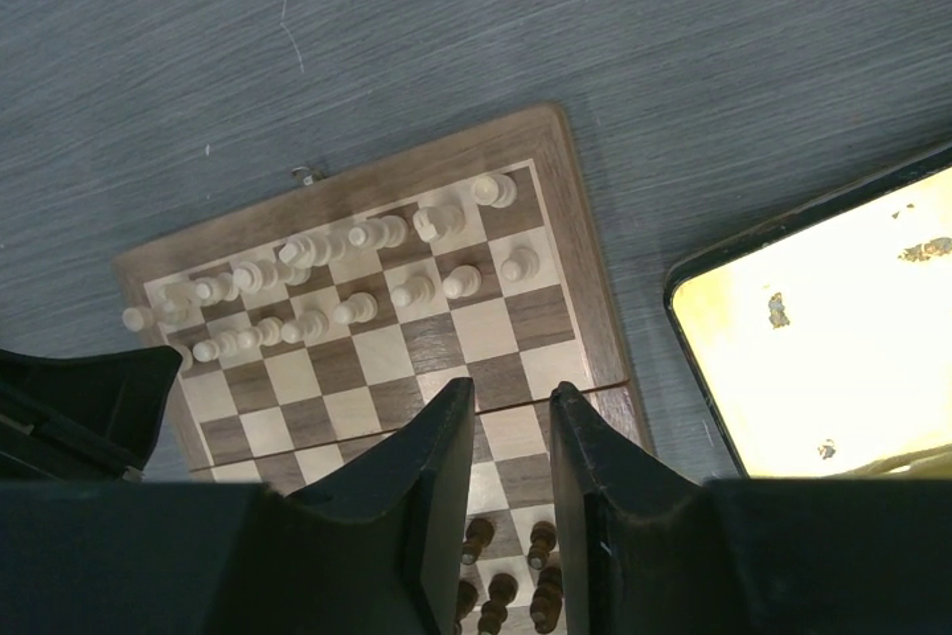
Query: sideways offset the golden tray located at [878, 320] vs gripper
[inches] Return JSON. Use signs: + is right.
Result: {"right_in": 7.1}
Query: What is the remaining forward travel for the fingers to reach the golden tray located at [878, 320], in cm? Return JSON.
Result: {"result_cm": 9.9}
